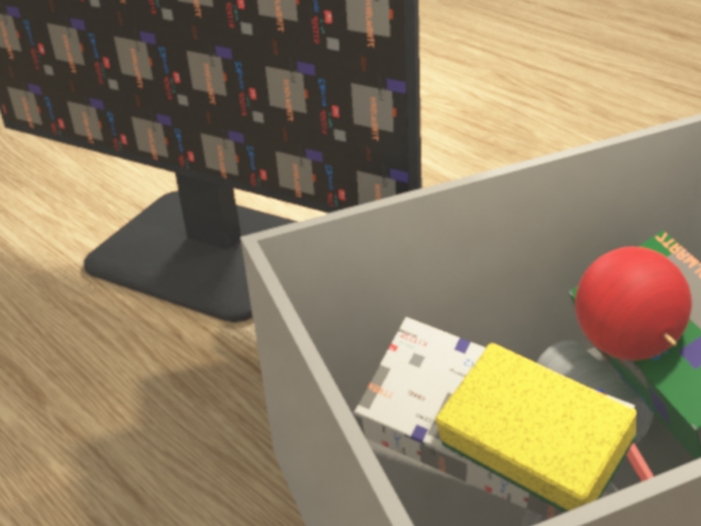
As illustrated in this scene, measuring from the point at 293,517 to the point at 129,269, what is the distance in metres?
0.367

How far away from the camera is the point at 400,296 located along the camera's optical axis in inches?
28.37

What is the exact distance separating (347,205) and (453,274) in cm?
16.4

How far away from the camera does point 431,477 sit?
742 mm

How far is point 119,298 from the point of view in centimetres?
95.3

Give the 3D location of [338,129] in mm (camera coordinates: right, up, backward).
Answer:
(-11, 118, -809)

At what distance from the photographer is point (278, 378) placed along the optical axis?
65.2cm

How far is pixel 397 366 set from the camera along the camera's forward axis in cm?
64.6

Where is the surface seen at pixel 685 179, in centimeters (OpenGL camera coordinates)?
(28.3, 7.0, -77.0)

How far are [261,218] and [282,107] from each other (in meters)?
0.231

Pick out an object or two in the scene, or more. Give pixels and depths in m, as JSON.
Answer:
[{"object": "sponge", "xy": [537, 429], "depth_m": 0.565}, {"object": "monitor", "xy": [193, 30], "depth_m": 0.828}]

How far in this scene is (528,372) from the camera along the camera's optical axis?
1.944 ft

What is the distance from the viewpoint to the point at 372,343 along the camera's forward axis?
73.8 cm

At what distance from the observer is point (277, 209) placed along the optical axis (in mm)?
1068
